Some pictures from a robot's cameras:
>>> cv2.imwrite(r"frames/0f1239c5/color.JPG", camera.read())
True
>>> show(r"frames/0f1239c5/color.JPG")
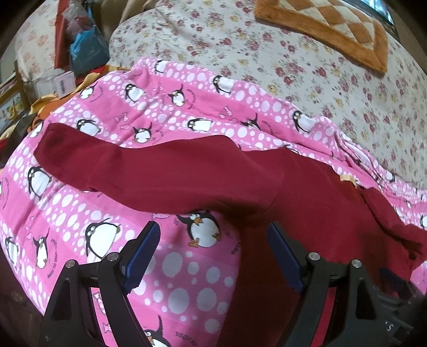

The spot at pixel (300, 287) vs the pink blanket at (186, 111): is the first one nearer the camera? yes
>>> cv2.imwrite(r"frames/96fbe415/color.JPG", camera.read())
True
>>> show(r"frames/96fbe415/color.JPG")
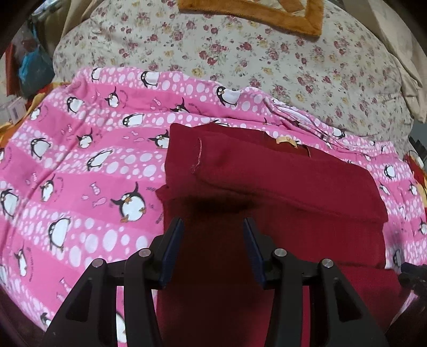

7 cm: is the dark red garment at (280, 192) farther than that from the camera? yes
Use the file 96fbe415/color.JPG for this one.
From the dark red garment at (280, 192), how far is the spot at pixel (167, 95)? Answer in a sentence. The dark red garment at (280, 192) and the spot at pixel (167, 95) are 31.5 cm apart.
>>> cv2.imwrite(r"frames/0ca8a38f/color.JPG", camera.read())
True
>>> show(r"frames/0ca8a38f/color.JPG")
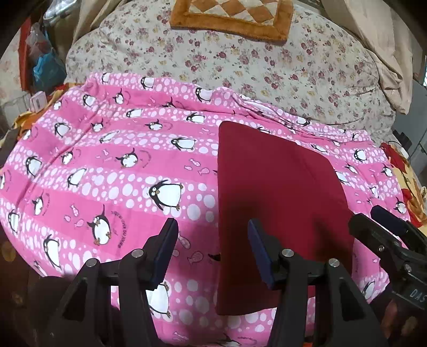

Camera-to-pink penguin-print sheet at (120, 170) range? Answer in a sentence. Along the camera's viewing axis, the pink penguin-print sheet at (120, 170) is 25.9 cm out.
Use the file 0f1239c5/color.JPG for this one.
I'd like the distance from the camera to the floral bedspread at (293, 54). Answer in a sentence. The distance between the lens and the floral bedspread at (293, 54) is 27.7 cm.
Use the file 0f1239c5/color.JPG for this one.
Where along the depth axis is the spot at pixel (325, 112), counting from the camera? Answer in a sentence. In camera coordinates, the spot at pixel (325, 112) has a depth of 29.0 cm.
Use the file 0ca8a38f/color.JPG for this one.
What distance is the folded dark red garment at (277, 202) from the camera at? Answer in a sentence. Relative to the camera, the folded dark red garment at (277, 202) sits at a depth of 17.7 cm.
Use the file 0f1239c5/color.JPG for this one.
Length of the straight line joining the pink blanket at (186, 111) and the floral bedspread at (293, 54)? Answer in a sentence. In the real scene, the pink blanket at (186, 111) and the floral bedspread at (293, 54) are separated by 30.7 cm, point to point.
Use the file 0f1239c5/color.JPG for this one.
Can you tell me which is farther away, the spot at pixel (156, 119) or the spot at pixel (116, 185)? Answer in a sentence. Measured from the camera, the farther of the spot at pixel (156, 119) and the spot at pixel (116, 185) is the spot at pixel (156, 119).
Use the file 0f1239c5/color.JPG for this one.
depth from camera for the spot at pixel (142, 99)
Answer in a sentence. Relative to the camera, the spot at pixel (142, 99) sits at a depth of 31.4 cm.
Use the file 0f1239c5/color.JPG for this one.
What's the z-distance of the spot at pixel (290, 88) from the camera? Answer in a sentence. The spot at pixel (290, 88) sits 30.3 cm from the camera.
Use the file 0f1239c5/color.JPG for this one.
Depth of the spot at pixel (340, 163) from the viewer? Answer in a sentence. The estimated depth of the spot at pixel (340, 163) from the camera is 28.7 cm.
